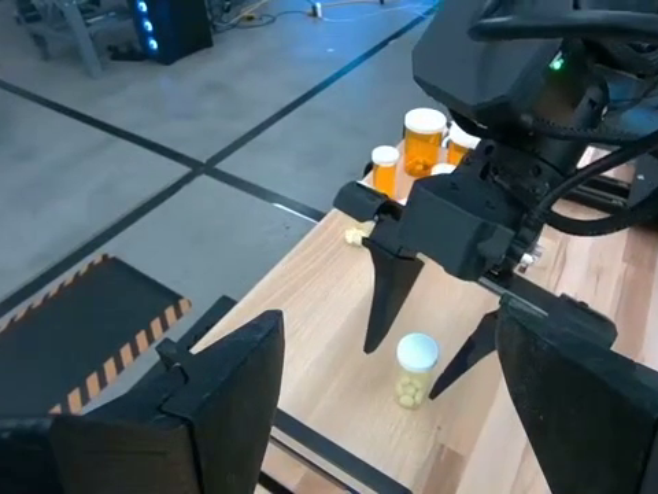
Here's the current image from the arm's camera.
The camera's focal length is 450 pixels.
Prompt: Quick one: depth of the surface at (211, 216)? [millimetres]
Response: about 2002 millimetres

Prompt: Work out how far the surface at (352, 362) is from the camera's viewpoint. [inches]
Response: about 13.6 inches

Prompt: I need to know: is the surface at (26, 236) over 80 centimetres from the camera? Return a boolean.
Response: true

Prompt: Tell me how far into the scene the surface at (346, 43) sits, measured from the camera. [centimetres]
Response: about 344.0 centimetres

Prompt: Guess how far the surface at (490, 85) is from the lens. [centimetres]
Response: about 18.4 centimetres

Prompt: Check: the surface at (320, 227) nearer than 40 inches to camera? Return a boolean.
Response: true

